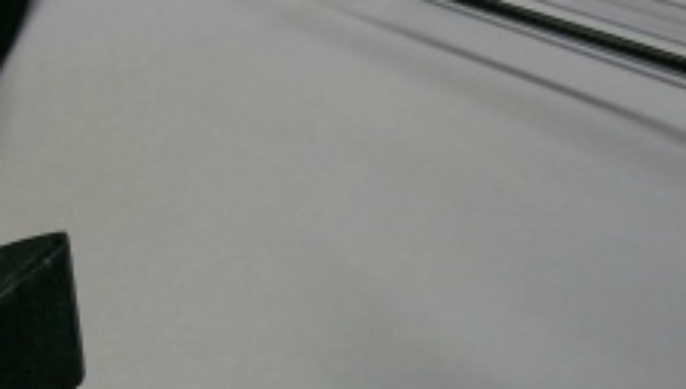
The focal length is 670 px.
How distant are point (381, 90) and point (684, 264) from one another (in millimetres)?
110

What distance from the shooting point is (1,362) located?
0.231ft

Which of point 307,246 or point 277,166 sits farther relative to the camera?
point 277,166

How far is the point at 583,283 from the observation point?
0.164m

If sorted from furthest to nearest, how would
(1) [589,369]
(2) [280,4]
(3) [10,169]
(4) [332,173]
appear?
(2) [280,4] → (3) [10,169] → (4) [332,173] → (1) [589,369]

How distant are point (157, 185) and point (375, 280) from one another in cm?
8.5

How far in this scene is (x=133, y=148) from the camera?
23.3 cm

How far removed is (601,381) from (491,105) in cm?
9.6

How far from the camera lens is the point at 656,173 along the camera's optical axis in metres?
0.183

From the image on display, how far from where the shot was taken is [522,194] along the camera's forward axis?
0.187m

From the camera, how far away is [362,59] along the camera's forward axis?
242 millimetres

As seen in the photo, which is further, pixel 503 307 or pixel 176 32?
pixel 176 32

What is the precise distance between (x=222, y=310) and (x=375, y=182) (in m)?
0.059

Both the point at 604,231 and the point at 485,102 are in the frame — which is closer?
the point at 604,231

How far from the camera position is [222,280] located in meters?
0.186

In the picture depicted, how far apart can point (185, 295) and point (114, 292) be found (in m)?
0.022

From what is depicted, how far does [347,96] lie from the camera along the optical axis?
230 mm

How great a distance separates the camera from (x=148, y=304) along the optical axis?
0.608 ft

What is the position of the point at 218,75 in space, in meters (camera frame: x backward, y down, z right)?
(-0.252, -0.045, -0.047)

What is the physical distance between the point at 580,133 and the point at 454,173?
0.128ft

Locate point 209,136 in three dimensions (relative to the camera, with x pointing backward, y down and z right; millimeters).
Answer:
(-229, -20, -46)

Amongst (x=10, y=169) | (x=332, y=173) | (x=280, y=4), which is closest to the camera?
(x=332, y=173)

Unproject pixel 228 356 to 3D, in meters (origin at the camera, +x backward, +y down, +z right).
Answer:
(-0.169, 0.042, -0.029)
